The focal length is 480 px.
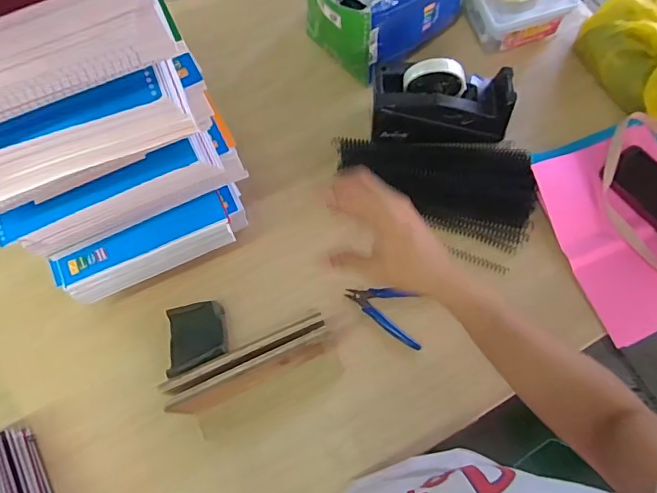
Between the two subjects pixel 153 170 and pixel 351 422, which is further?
pixel 351 422

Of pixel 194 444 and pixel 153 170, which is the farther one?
pixel 194 444

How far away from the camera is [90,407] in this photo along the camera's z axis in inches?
24.52

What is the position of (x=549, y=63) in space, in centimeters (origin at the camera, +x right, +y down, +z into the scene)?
(37.6, -30.9, 81.3)

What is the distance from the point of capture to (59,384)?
2.072ft

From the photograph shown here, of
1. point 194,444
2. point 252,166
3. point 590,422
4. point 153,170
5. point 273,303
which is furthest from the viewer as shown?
point 252,166

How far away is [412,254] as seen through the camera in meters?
0.387

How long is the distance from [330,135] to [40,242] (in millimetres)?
441

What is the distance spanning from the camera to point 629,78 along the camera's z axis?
2.420ft

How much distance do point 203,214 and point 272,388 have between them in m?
0.242

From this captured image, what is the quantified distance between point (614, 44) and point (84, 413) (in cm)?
93.4

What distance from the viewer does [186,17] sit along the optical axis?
83.7 cm

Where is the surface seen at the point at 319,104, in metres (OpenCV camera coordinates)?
(-0.014, -0.241, 0.833)

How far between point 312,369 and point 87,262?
308 millimetres

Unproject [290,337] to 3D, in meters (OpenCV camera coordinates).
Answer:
(-0.043, 0.105, 0.542)

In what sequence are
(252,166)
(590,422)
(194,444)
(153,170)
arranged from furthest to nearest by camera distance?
(252,166) > (194,444) > (153,170) > (590,422)

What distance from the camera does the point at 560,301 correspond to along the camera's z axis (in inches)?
25.76

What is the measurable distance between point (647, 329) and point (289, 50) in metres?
0.750

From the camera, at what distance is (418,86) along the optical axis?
69.3 centimetres

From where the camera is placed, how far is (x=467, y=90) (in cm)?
71.2

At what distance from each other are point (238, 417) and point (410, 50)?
603mm

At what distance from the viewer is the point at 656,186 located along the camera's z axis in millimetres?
729

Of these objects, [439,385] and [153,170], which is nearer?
[153,170]
